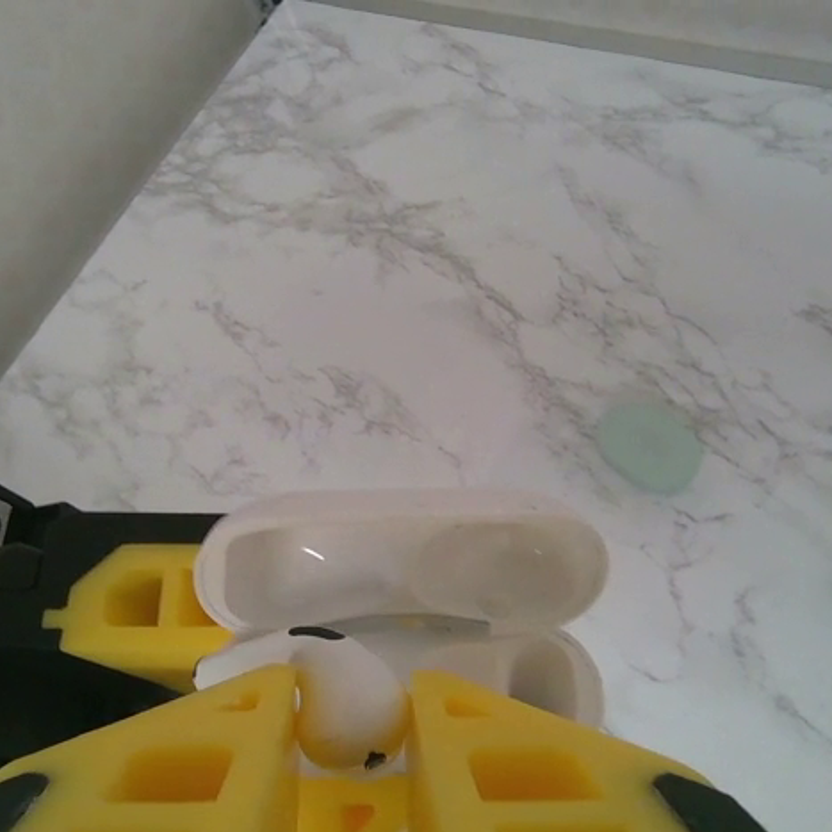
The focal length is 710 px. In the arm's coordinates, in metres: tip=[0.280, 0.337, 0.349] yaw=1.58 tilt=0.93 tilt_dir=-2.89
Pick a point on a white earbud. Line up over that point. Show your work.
White earbud: pixel (346, 697)
Spot straight below the gripper: (352, 700)
Offset right in the picture ≈ 0.002 m
Offset up in the picture ≈ 0.000 m
Picture right, in the arm's axes = (cos(yaw), sin(yaw)) = (cos(1.58), sin(1.58)) = (-0.009, 1.000)
Picture up, in the arm's axes = (-sin(yaw), cos(yaw)) = (-1.000, -0.009)
Move = offset right · picture right + offset up · picture up = 0.002 · (-0.009, 1.000) + 0.000 · (-1.000, -0.009) = (0.000, 0.002) m
Goal = tip + move = (0.280, 0.337) + (0.000, 0.002) = (0.280, 0.339) m
Length of the move = √(0.000² + 0.002²) = 0.002 m
Lined up to begin with (within 0.02 m)? 0.002 < 0.02, so yes
